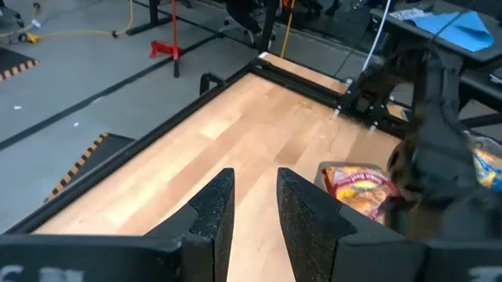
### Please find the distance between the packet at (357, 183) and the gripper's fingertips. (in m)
I estimate 0.450 m.

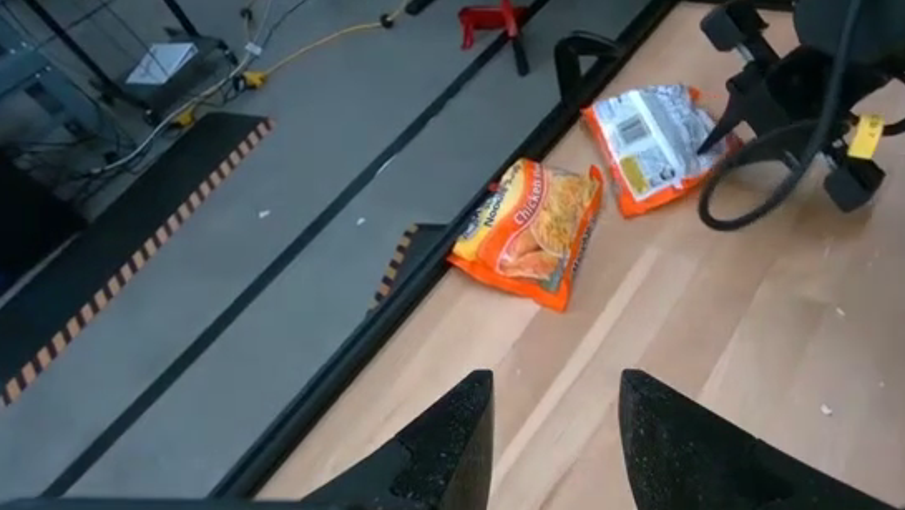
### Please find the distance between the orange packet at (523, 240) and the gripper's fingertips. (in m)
I estimate 0.344 m.

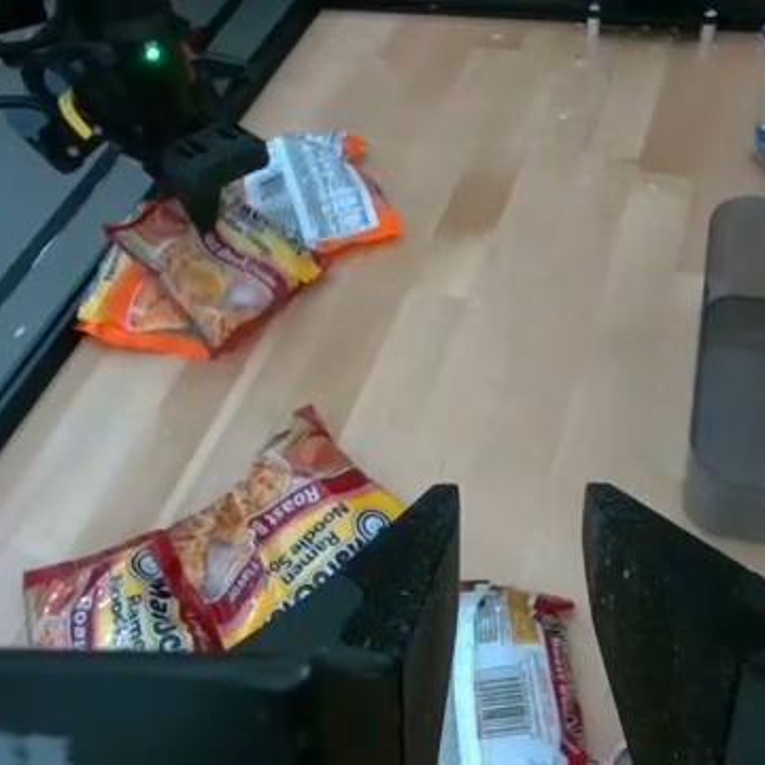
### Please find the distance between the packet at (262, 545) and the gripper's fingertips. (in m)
I estimate 0.297 m.

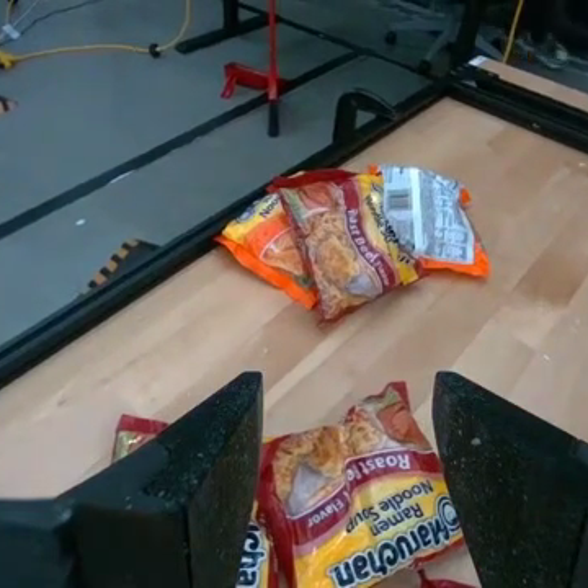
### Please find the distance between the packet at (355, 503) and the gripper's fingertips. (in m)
I estimate 0.221 m.

